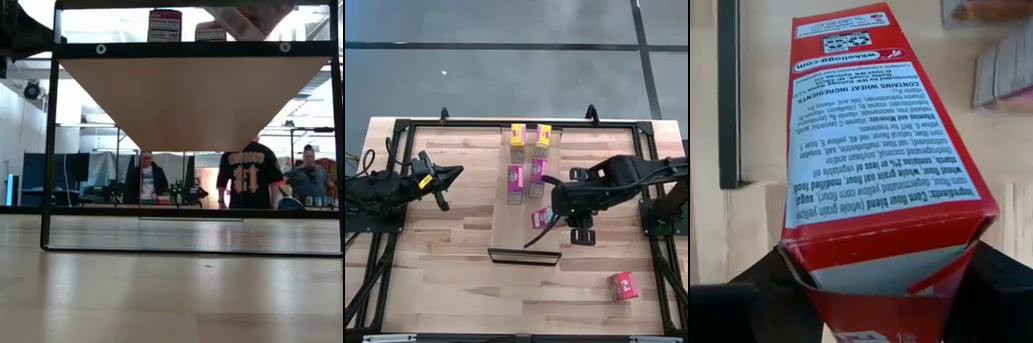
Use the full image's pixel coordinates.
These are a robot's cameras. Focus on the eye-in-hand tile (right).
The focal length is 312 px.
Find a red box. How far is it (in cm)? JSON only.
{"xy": [881, 171], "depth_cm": 6.5}
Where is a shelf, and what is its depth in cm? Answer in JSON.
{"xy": [762, 96], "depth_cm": 22.7}
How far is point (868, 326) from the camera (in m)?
0.074
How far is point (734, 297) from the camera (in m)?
0.036
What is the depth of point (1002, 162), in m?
0.236
